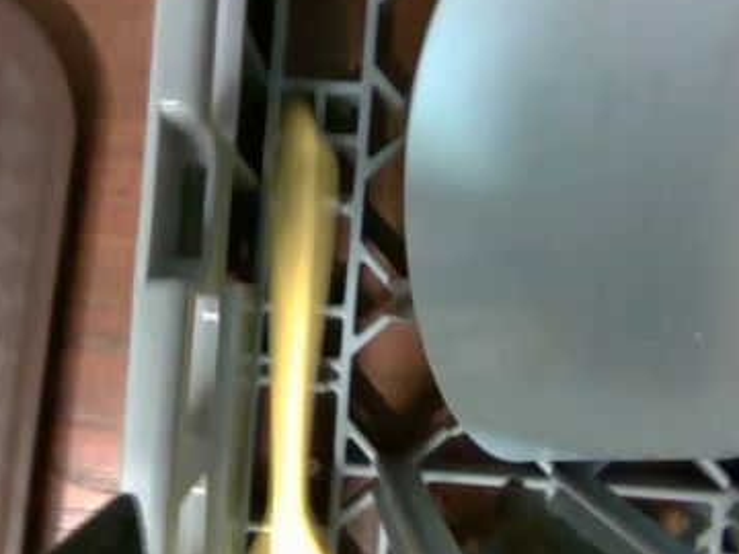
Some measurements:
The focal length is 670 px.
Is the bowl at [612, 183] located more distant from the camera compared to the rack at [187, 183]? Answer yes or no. No
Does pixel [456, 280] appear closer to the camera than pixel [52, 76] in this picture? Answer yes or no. Yes
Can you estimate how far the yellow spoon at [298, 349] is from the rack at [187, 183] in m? 0.077 m
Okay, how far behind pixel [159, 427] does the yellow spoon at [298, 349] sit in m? 0.077 m
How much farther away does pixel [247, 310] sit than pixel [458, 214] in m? 0.064 m
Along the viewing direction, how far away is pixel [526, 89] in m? 0.107 m
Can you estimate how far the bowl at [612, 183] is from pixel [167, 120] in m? 0.074 m
